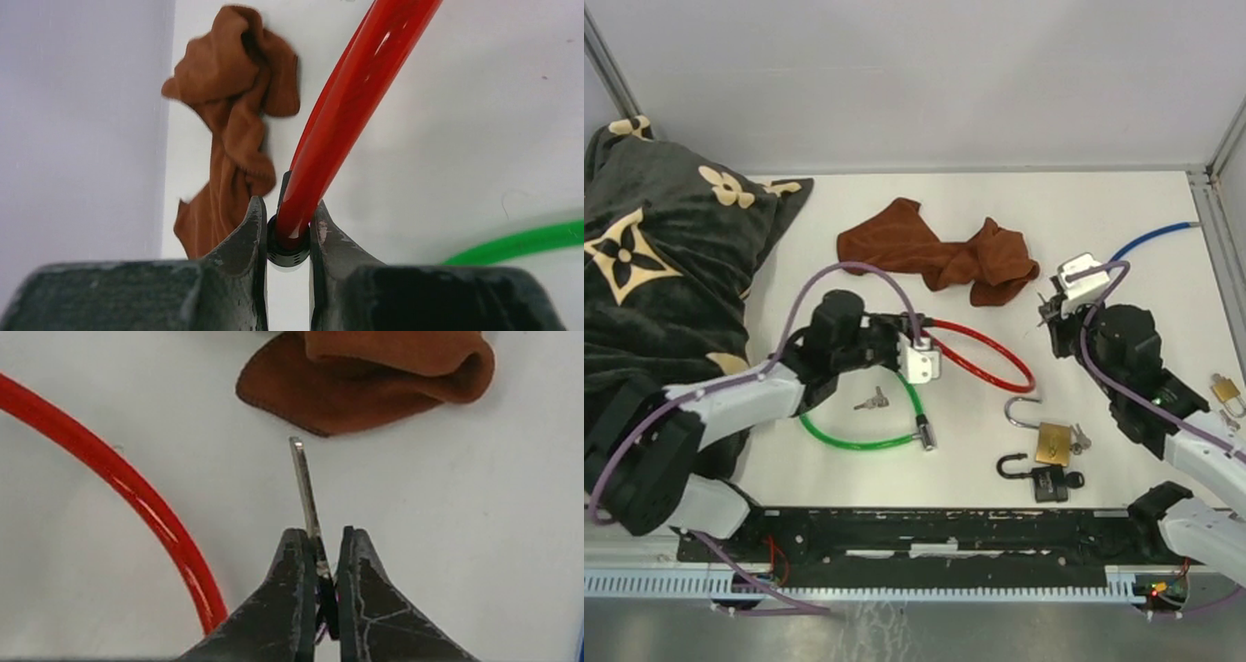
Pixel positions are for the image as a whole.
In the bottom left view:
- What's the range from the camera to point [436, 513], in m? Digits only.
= 0.349
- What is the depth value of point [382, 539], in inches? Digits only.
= 13.5
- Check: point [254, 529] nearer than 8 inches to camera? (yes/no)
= no
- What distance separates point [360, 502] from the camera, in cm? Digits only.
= 35.0
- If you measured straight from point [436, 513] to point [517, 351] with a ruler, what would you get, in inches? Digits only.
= 4.9
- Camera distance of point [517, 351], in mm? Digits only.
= 392
